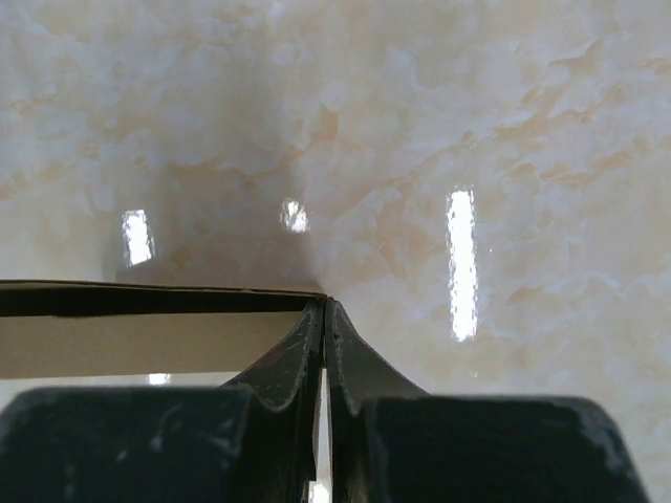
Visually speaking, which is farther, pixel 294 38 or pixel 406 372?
pixel 406 372

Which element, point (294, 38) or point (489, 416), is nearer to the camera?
point (489, 416)

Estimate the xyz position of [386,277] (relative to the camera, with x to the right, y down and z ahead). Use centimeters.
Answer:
(2.9, 1.3, 23.7)

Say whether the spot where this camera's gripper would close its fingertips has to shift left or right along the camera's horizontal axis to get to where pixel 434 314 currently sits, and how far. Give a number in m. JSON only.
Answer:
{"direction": "right", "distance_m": 0.061}

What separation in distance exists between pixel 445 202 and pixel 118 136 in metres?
0.188

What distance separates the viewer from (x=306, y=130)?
22.7 centimetres

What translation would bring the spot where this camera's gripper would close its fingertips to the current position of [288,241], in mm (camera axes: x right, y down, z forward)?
(-23, -28, 87)

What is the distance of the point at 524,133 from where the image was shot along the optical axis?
223mm

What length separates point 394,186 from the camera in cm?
22.9

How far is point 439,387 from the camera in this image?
24.5 centimetres

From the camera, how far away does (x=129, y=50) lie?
0.737 ft

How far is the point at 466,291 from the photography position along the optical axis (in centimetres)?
23.6

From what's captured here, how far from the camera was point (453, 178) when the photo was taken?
228 millimetres

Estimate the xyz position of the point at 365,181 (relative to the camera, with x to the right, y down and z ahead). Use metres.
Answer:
(0.017, -0.041, 0.230)

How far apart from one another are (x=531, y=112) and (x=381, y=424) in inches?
9.14

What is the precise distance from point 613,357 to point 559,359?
32 mm

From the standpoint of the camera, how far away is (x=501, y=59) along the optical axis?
21.8 centimetres

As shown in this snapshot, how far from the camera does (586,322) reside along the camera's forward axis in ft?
0.774

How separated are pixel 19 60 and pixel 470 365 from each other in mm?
311

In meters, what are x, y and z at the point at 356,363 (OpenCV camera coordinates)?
(0.005, 0.024, 0.090)

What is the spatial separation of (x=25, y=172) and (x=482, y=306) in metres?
0.277

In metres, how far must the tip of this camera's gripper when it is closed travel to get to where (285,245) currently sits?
0.094

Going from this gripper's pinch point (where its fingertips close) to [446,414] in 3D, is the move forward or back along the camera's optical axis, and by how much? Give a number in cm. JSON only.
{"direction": "back", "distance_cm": 11.6}

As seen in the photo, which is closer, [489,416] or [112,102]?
[489,416]

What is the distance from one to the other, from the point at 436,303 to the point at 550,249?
0.232ft
